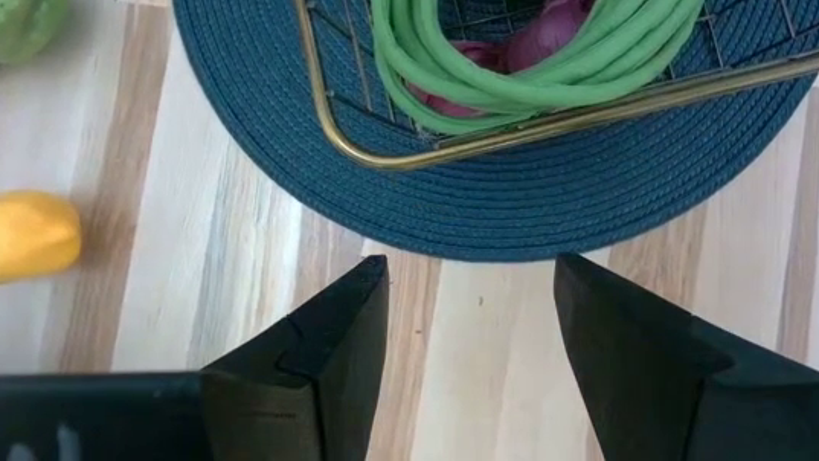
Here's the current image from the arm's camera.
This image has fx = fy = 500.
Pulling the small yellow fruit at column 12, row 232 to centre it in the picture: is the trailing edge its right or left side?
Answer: Left.
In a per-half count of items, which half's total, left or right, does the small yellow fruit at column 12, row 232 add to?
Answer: Left.
